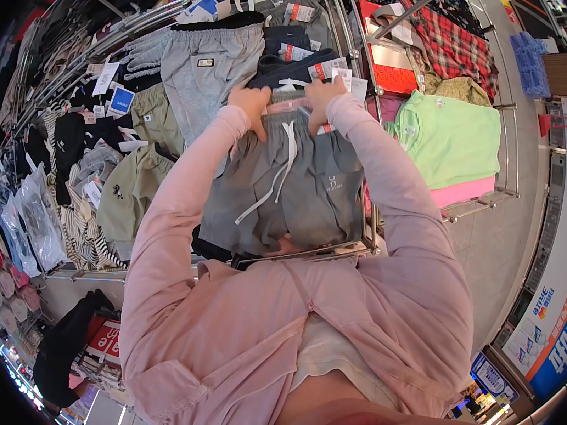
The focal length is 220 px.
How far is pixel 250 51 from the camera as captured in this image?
393mm

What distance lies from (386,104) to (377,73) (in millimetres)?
127

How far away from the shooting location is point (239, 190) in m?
0.525

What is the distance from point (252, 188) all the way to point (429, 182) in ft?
1.687

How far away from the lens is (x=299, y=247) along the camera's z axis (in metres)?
0.602

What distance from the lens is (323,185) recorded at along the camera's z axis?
544 mm

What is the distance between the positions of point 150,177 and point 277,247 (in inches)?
15.26

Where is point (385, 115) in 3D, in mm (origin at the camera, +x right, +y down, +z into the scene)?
(291, -276, 532)

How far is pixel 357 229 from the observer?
584mm

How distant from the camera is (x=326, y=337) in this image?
200mm

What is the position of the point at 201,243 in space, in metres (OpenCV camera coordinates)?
(-0.231, 0.089, 0.581)

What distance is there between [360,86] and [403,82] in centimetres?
16.4

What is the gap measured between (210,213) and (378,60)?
1.949ft

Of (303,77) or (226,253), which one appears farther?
(226,253)

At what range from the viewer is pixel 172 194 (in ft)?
0.898

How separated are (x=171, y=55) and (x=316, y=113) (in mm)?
375

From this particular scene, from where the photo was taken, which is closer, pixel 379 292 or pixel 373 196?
pixel 379 292

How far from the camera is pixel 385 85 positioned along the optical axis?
1.390 feet

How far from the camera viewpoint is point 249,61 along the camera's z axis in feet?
1.305

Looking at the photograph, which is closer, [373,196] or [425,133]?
[373,196]

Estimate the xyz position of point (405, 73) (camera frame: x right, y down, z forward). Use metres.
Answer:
(0.317, -0.362, 0.416)

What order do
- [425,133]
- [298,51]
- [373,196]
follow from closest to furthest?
[373,196] < [298,51] < [425,133]

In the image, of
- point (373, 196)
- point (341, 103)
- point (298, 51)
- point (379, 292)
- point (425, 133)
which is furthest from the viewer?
point (425, 133)
